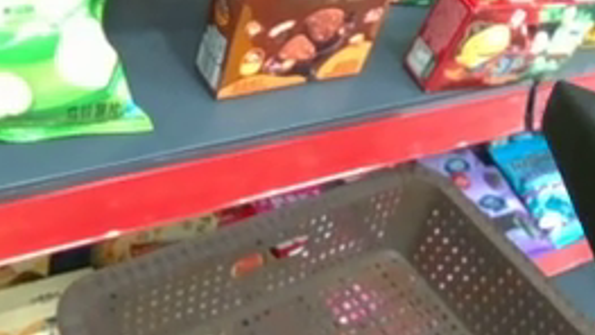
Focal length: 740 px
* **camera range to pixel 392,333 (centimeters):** 64.6
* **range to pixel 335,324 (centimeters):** 63.5
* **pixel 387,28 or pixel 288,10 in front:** pixel 288,10
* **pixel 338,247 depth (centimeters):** 65.7
